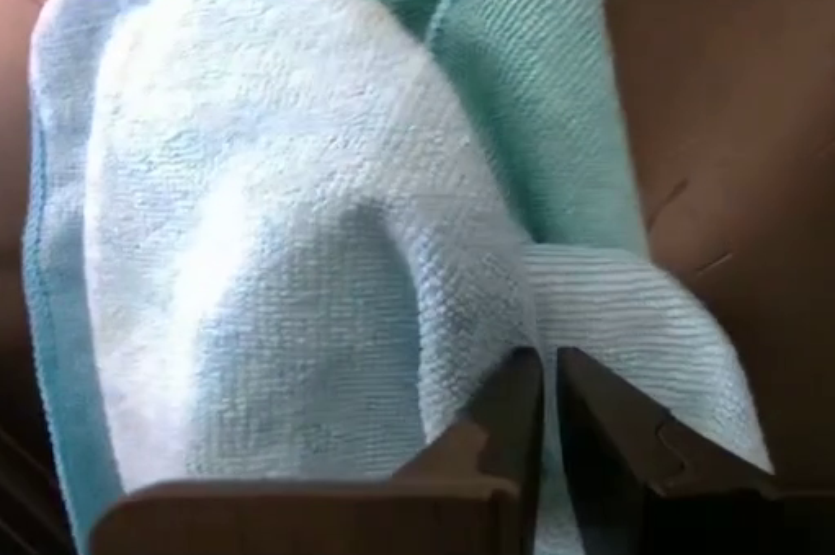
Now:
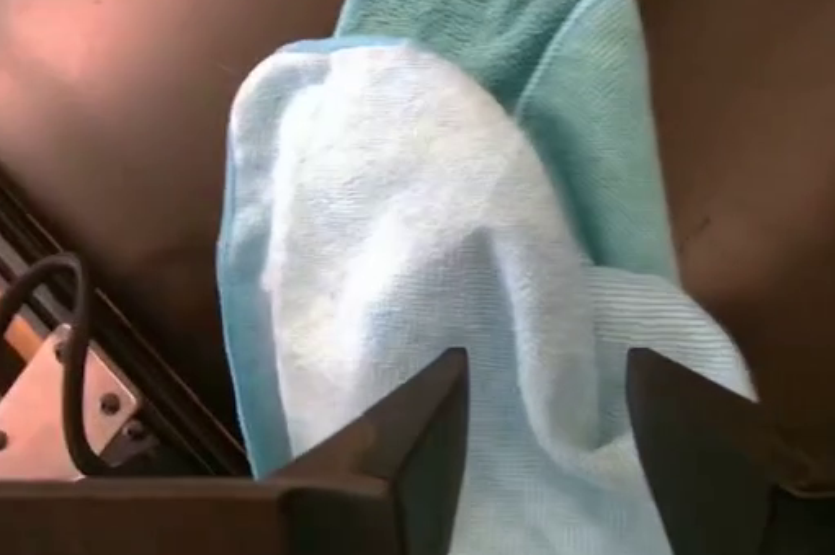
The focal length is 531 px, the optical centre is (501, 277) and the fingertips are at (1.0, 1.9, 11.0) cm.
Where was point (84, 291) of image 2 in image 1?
out of view
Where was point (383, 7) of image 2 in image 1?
out of view
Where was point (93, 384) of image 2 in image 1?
out of view
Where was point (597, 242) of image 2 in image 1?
[543, 210]
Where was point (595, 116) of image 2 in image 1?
[531, 41]
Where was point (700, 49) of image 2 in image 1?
out of view
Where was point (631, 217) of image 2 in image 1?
[584, 178]
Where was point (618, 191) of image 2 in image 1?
[566, 144]
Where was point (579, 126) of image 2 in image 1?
[510, 56]
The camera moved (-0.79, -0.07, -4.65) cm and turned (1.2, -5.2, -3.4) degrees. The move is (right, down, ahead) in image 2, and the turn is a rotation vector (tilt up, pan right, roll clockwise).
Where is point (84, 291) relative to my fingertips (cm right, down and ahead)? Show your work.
Same point in image 1: out of view, so can't triangulate
Depth by eye ≈ 22.4 cm
Right of the camera ≈ -17.9 cm
Down from the camera ≈ 0.6 cm
Offset = (right, down, depth) - fingertips = (-17.9, 0.6, 22.4) - (1.0, 1.9, 11.0) = (-18.9, -1.3, 11.4) cm
Between the fingers? no
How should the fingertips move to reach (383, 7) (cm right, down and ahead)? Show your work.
Same point in image 1: out of view, so can't triangulate
Depth by eye ≈ 20.3 cm
Right of the camera = (x - centre x) × depth / focal length = (383 - 501) × 20.3 / 531 = -4.5 cm
Down from the camera = (y - centre y) × depth / focal length = (7 - 277) × 20.3 / 531 = -10.3 cm
Offset = (right, down, depth) - fingertips = (-4.5, -10.3, 20.3) - (1.0, 1.9, 11.0) = (-5.5, -12.2, 9.3) cm
Between the fingers? no
